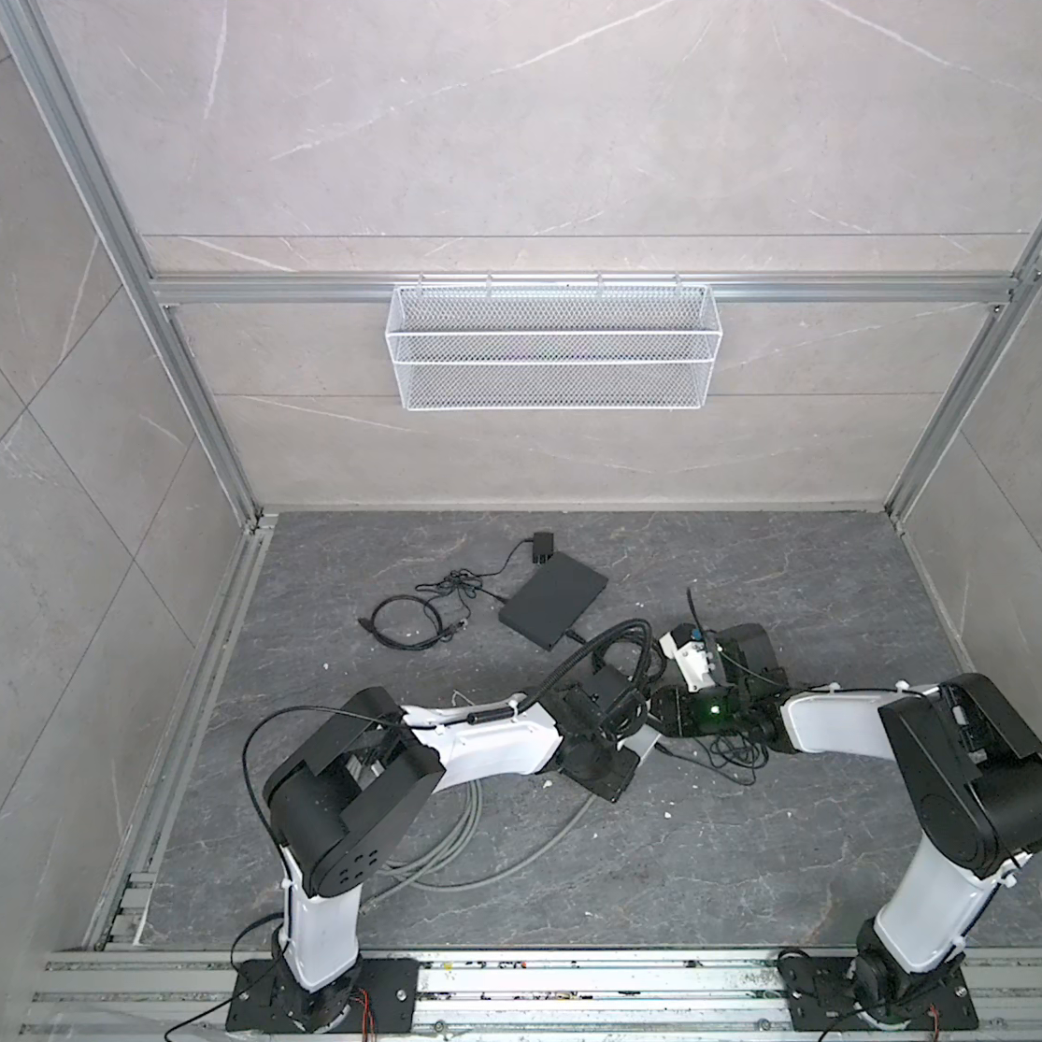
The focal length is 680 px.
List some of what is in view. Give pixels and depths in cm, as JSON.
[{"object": "black power adapter with cord", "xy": [543, 544], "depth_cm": 117.2}, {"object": "white wire mesh basket", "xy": [613, 351], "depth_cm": 90.9}, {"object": "small black coiled cable", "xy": [368, 621], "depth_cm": 106.6}]
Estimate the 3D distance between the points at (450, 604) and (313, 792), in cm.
61.6
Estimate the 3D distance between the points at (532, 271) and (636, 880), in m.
0.80
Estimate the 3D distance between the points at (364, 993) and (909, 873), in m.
0.57
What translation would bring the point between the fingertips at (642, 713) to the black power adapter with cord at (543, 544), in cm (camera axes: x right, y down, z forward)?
-13.9, -24.5, 21.4
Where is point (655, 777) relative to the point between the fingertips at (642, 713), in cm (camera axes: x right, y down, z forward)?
1.2, 7.9, -3.8
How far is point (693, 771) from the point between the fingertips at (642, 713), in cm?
10.2
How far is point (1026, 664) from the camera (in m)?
0.97
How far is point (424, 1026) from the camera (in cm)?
74.4
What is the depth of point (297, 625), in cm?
107.0
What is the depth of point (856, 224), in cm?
89.7
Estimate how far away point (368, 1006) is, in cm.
73.8
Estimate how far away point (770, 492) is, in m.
1.26
